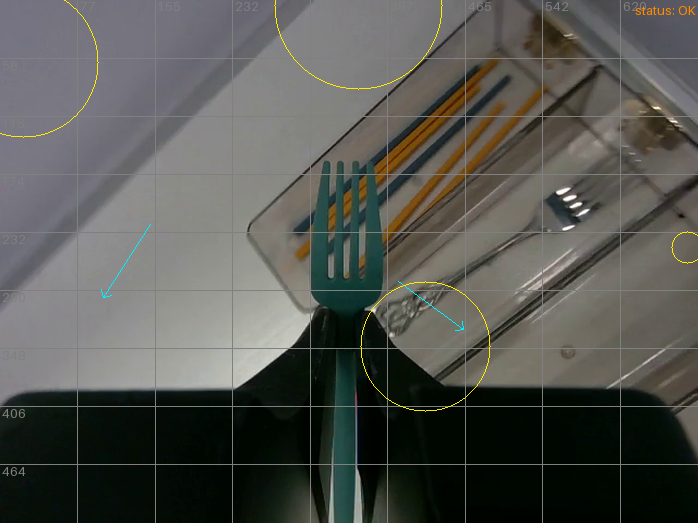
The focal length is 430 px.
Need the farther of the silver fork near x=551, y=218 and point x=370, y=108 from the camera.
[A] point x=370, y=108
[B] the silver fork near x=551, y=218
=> [A]
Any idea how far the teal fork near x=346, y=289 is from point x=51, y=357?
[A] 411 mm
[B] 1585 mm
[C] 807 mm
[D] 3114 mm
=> [A]
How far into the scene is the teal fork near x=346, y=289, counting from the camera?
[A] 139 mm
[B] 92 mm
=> [A]
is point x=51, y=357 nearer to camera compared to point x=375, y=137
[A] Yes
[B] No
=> [B]
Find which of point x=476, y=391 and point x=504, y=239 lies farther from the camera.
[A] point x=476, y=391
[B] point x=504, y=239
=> [B]
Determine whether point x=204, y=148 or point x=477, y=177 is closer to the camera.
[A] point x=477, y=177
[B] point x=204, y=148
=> [A]
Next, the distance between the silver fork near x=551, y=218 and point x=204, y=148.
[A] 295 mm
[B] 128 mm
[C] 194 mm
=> [A]
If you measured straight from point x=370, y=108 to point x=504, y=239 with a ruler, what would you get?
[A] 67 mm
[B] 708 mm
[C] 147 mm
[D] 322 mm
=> [C]
